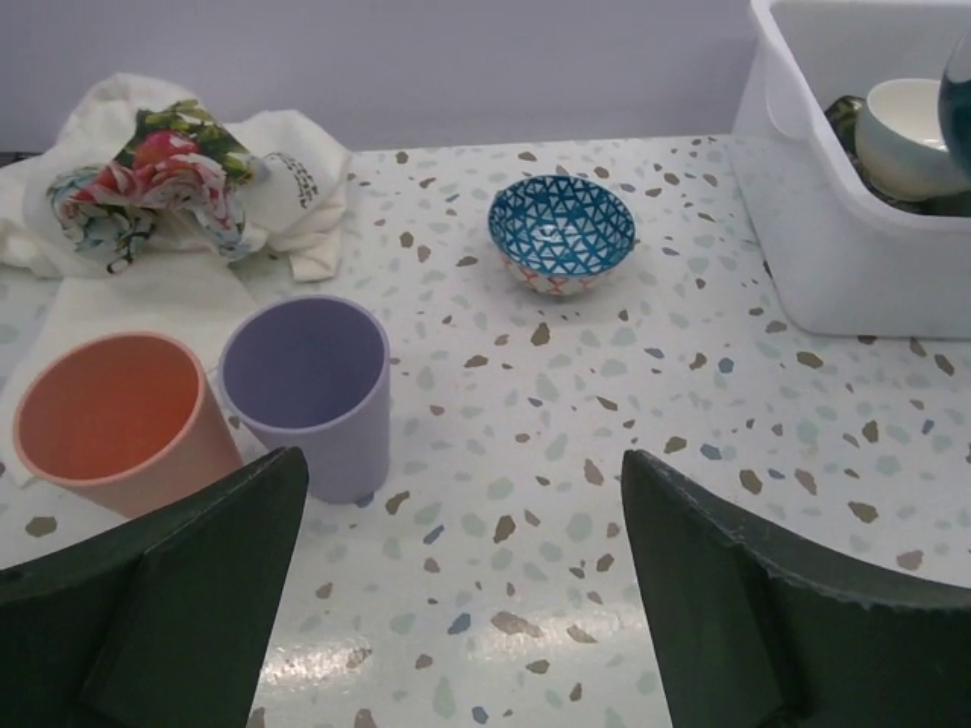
Question: Which way to the small bowl at <562, 231> from the tool tip, left or right?
a: left
b: right
Answer: b

Question: How far are the pincers' tips from the purple cup at <305, 367>?
a: 238 millimeters
b: 1130 millimeters
c: 109 millimeters
d: 519 millimeters
Answer: a

Question: What's the approach distance from the fingertips to the orange cup at <119, 423>?
a: 122 millimeters
b: 66 millimeters
Answer: a

Question: fingertips to the small bowl at <562, 231>, forward component along the gripper's pointing direction only?
a: 768 millimeters
b: 356 millimeters
Answer: b

